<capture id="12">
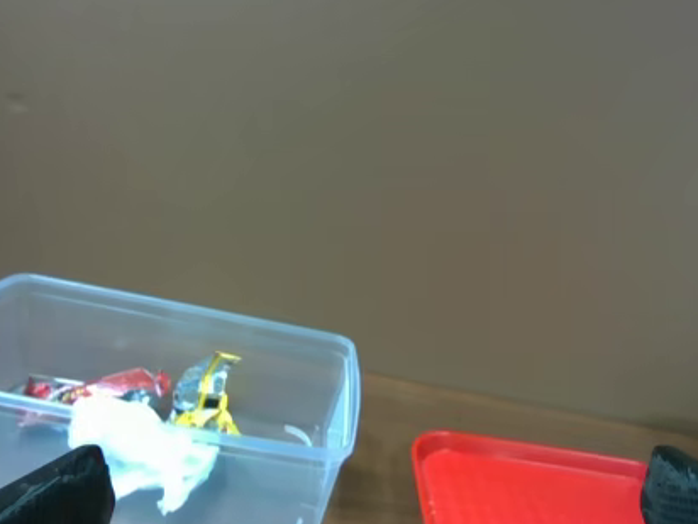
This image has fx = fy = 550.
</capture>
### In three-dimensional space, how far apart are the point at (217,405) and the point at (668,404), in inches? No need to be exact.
22 inches.

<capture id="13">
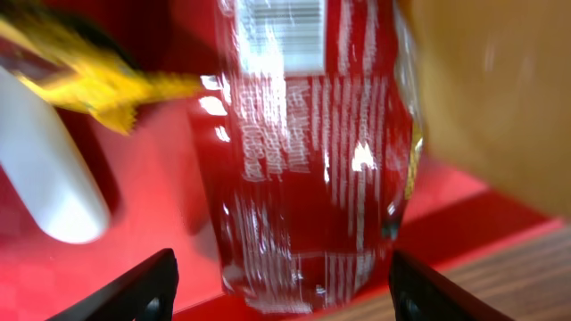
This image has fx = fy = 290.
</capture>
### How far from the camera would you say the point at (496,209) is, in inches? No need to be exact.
5 inches.

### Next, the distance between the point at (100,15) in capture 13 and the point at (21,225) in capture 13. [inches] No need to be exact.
3 inches.

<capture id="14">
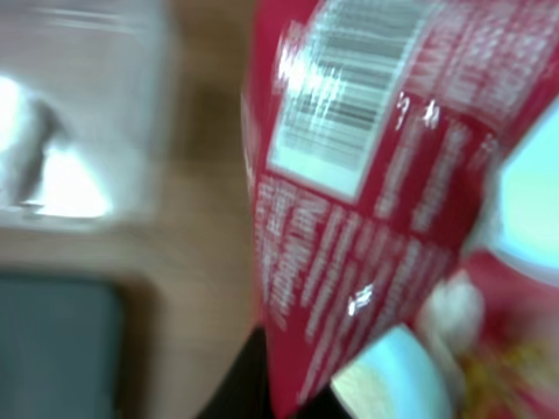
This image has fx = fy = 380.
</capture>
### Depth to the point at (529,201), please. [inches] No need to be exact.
12 inches.

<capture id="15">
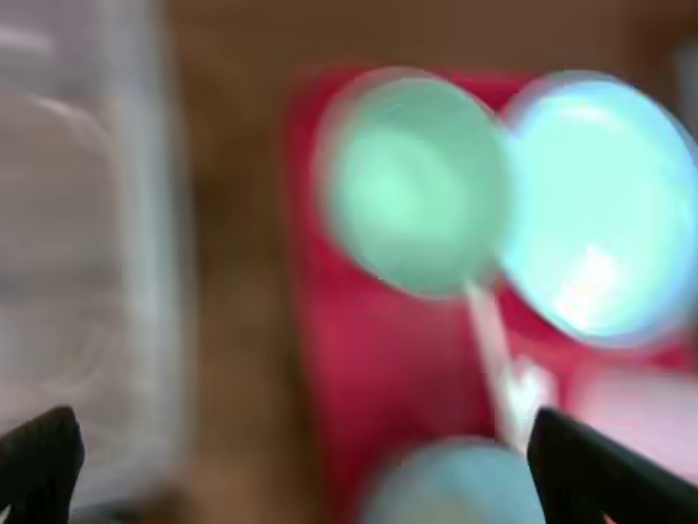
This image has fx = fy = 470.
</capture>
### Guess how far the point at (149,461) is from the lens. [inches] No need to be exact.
9 inches.

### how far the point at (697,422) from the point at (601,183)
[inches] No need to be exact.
7 inches.

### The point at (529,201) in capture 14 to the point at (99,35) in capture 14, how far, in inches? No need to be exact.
15 inches.

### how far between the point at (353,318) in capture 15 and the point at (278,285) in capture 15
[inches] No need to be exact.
2 inches.

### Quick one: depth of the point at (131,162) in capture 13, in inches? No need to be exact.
4 inches.

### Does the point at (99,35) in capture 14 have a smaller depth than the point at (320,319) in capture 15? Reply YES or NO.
NO.

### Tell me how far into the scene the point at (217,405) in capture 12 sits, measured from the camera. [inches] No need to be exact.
19 inches.

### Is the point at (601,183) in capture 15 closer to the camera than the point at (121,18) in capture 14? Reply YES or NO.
NO.

